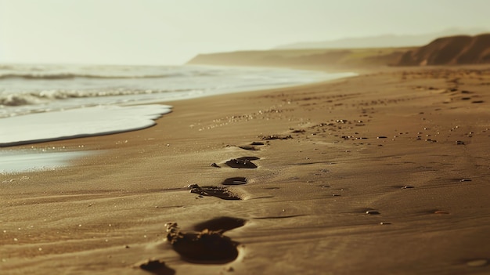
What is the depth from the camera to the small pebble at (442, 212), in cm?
294.0
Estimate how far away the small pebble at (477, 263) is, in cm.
220.9
